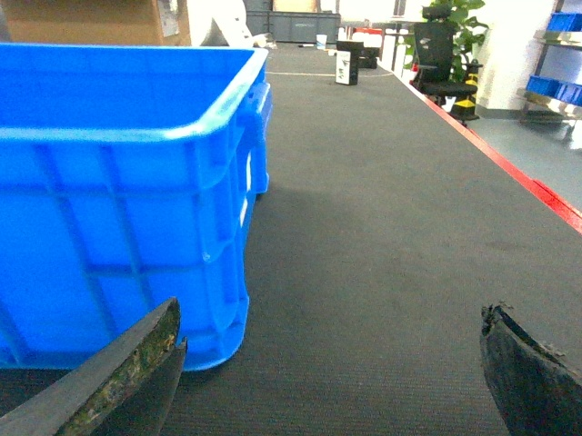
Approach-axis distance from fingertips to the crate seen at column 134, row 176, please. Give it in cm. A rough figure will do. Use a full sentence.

Ignoring sideways offset, the crate seen at column 134, row 176 is ahead of the fingertips along the gripper's pointing direction by 7 cm.

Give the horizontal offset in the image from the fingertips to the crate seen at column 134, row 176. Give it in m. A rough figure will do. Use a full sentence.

The lateral offset of the crate seen at column 134, row 176 from the gripper fingertips is 0.08 m left.

